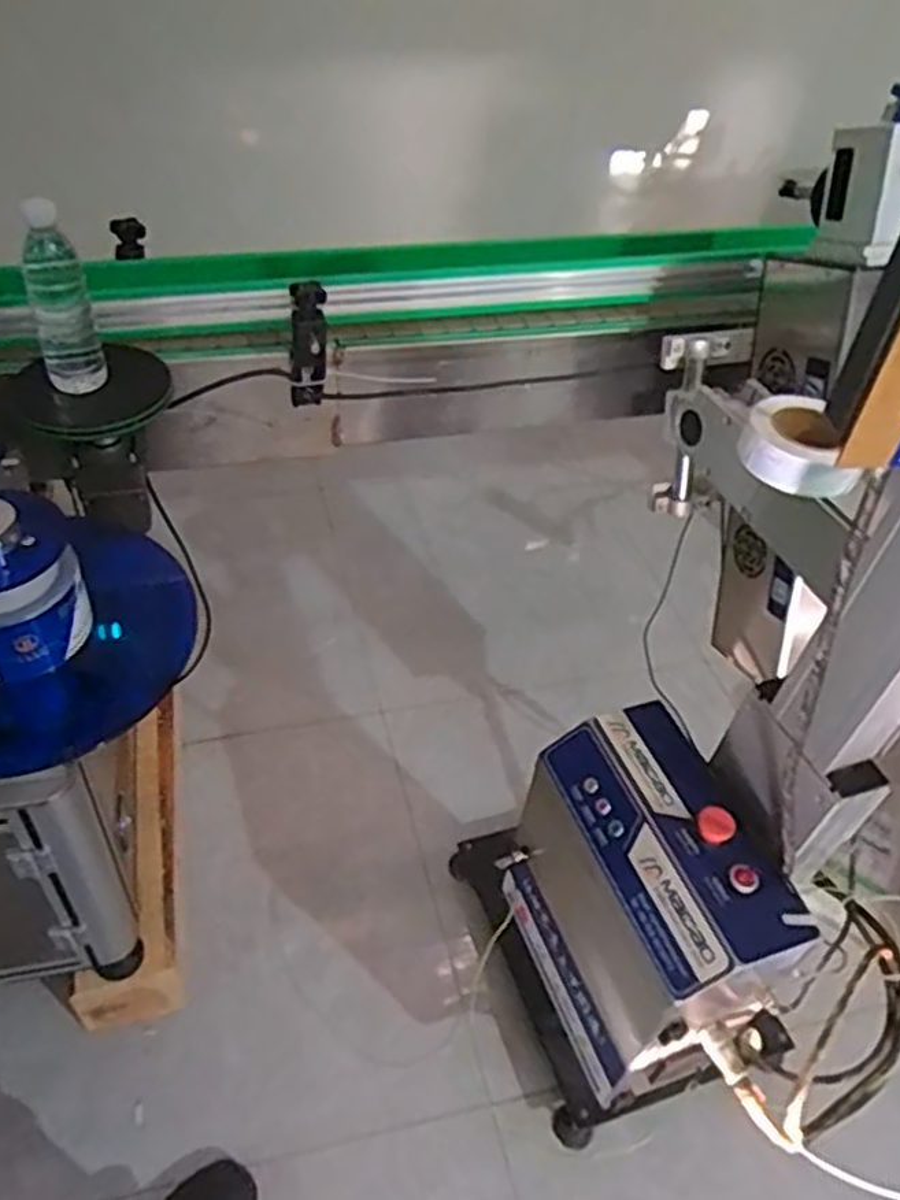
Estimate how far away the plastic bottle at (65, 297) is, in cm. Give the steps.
Edges: (32, 198), (84, 396)
True size: about 22.0 cm
Apparent size = sqrt((84 - 32)^2 + (396 - 198)^2) = 205 px
Focal length: about 880 px
Distance = focal length * true size / apparent size = 880 * 22.0 / 205 = 94.4 cm
